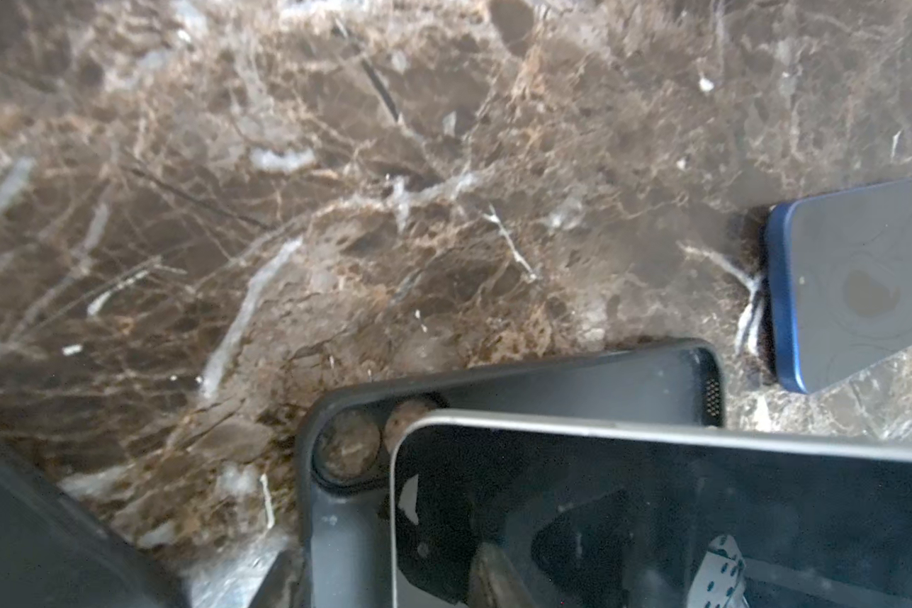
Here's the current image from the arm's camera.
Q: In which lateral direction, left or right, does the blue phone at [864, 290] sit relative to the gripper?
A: Right
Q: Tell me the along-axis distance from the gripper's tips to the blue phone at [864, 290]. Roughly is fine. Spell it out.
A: Twelve centimetres
